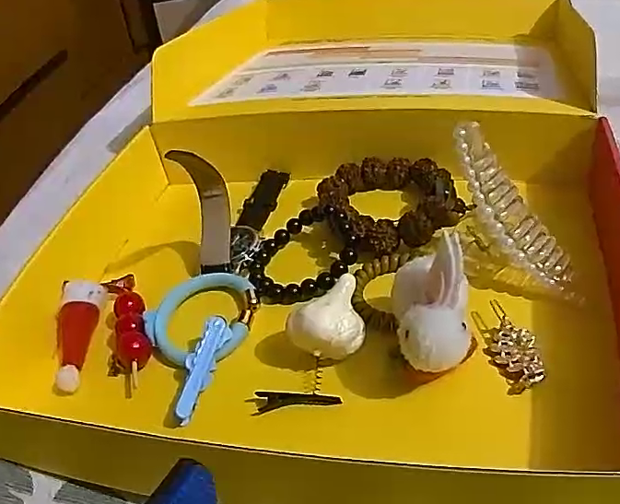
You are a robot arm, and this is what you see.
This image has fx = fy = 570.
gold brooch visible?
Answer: yep
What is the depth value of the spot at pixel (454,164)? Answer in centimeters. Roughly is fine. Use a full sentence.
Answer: Measured from the camera, the spot at pixel (454,164) is 37 cm away.
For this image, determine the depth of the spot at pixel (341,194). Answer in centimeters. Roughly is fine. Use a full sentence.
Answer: Along the camera's viewing axis, the spot at pixel (341,194) is 35 cm out.
